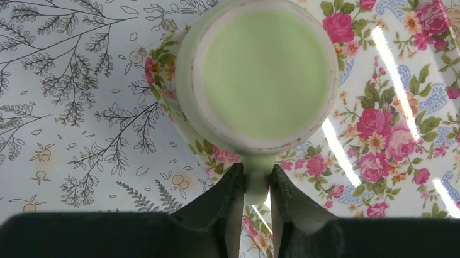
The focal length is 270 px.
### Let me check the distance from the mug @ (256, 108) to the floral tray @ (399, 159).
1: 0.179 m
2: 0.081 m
1

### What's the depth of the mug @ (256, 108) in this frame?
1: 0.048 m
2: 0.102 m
2

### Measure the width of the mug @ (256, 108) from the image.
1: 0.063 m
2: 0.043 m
1

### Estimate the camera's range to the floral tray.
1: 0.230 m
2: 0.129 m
1

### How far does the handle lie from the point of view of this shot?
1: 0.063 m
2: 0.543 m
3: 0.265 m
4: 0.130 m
4

